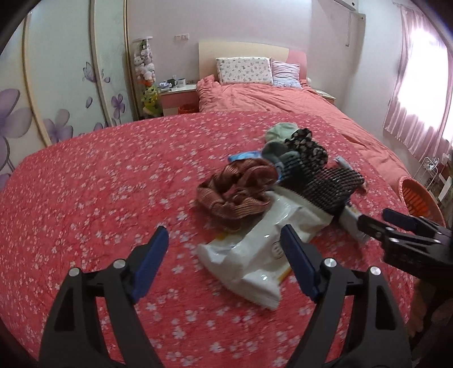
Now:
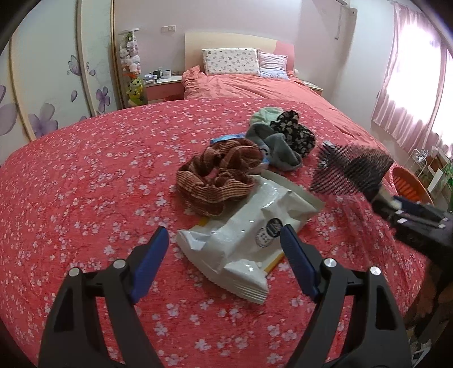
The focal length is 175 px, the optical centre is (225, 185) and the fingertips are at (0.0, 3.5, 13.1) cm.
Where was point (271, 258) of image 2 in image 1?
[284, 267]
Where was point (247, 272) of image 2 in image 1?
[261, 282]
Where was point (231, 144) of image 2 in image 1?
[248, 164]
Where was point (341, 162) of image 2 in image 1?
[352, 177]
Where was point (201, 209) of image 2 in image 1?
[220, 224]
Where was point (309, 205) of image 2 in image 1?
[318, 218]
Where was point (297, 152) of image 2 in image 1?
[311, 169]
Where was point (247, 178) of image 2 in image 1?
[263, 196]
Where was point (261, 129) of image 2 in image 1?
[276, 147]
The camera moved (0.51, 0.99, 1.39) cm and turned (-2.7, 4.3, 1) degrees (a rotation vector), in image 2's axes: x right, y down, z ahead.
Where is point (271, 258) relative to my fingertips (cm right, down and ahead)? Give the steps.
Same point in image 1: (284, 267)
Lens distortion: too large to triangulate
Estimated depth ≈ 14.1 cm
Right of the camera ≈ 4.1 cm
Down from the camera ≈ 6.4 cm
From the fingertips = (right, down, depth) − fingertips = (4.1, 6.4, 14.1) − (0.0, 3.5, 13.1) = (4.1, 2.9, 1.0) cm
Between the fingers? no
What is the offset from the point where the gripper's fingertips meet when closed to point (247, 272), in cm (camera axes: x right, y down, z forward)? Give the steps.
Same point in image 1: (261, 282)
Lens distortion: too large to triangulate
Estimated depth ≈ 11.8 cm
Right of the camera ≈ 1.6 cm
Down from the camera ≈ 6.5 cm
From the fingertips = (right, down, depth) − fingertips = (1.6, 6.5, 11.8) − (0.0, 3.5, 13.1) = (1.6, 3.0, -1.3) cm
Between the fingers? no
